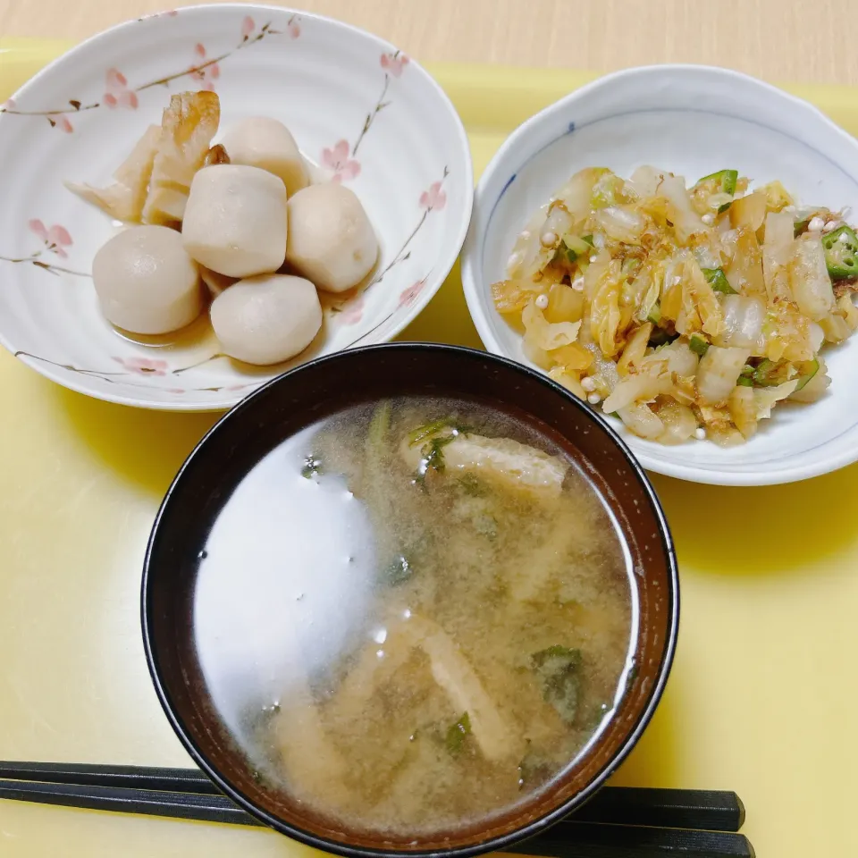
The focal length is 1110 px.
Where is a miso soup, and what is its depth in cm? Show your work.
Pixel: (416, 615)
Opposite edges: (226, 726), (605, 504)
Span in pixels = √((605 - 226)² + (726 - 504)²) = 439 px
Actual span ≈ 9.8 cm
Distance from the camera = focal length · actual span / span in pixels = 1110 · 9.8 / 439 = 24.8 cm
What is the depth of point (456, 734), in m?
0.24
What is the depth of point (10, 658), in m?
0.28
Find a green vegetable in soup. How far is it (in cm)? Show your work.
Pixel: (559, 678)
Opposite edges: (551, 646), (571, 724)
Span in pixels = √((571 - 551)² + (724 - 646)²) = 81 px
Actual span ≈ 1.7 cm
Distance from the camera = focal length · actual span / span in pixels = 1110 · 1.7 / 81 = 23.3 cm
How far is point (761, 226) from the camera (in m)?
0.30
